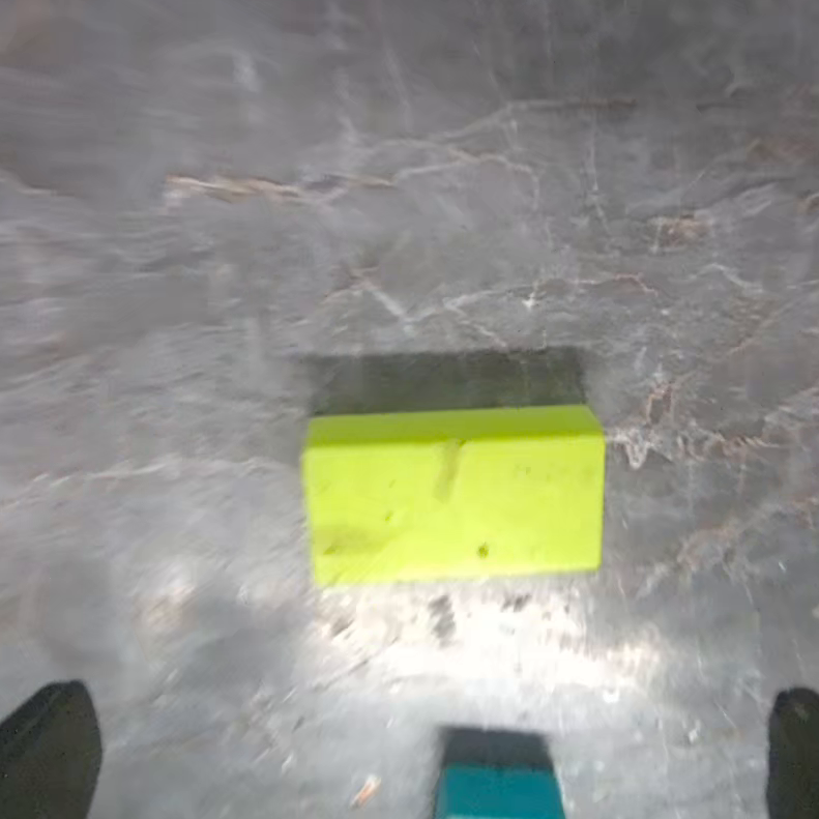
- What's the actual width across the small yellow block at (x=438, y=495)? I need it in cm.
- 3.2 cm
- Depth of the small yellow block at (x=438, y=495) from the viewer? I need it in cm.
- 13.7 cm
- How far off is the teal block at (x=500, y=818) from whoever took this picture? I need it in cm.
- 16.2 cm
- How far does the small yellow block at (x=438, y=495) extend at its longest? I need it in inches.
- 2.3 in
